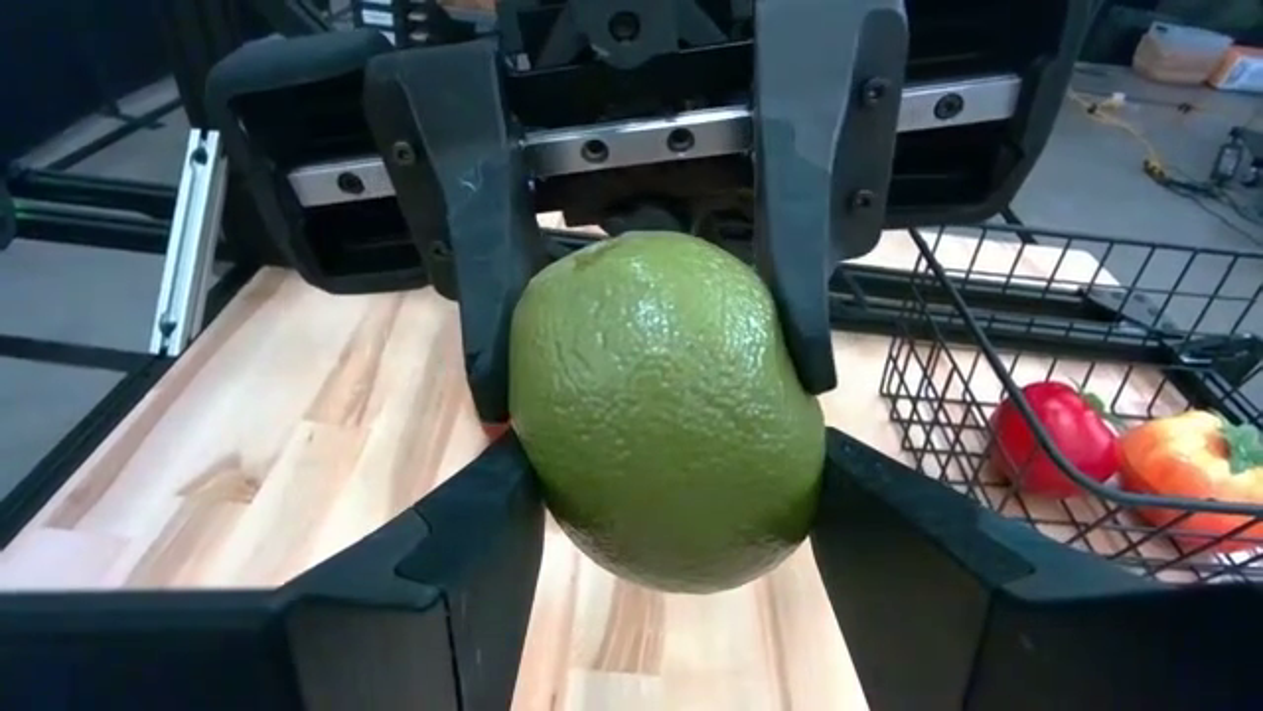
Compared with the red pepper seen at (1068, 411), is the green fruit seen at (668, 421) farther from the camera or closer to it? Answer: closer
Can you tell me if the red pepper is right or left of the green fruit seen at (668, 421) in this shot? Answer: right
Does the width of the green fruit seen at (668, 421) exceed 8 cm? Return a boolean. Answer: false
